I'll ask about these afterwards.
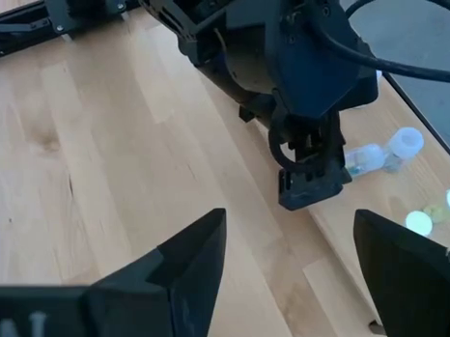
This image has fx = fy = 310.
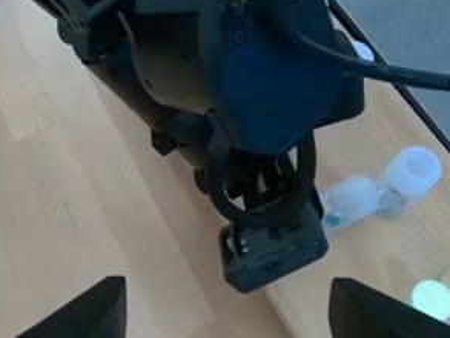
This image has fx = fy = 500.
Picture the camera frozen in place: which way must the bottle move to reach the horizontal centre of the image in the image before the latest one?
left
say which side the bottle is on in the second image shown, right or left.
right
